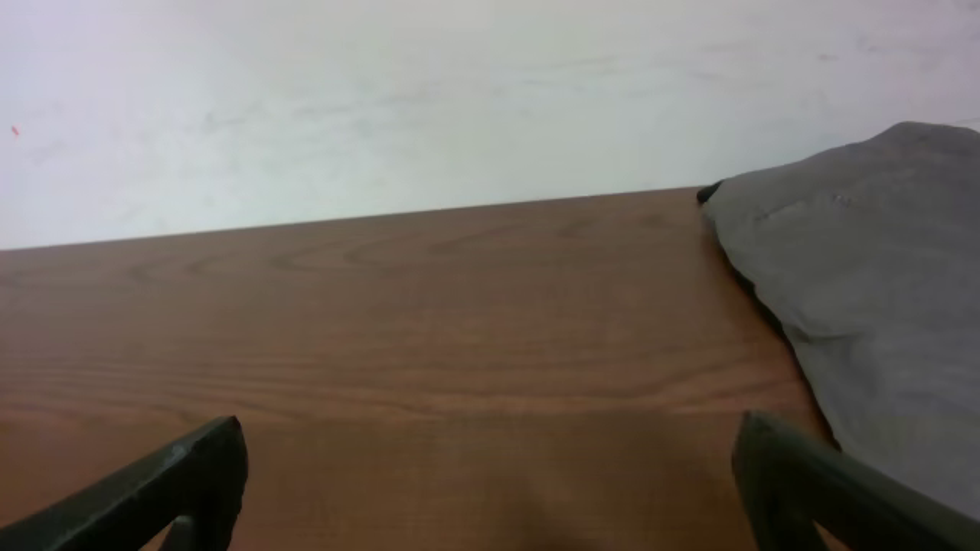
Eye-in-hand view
Operator: The grey cloth at pixel [846, 227] left of the gripper?
Robot: Nope
Operator: From the camera, how far is the grey cloth at pixel [846, 227]? [inches]
Robot: 14.6 in
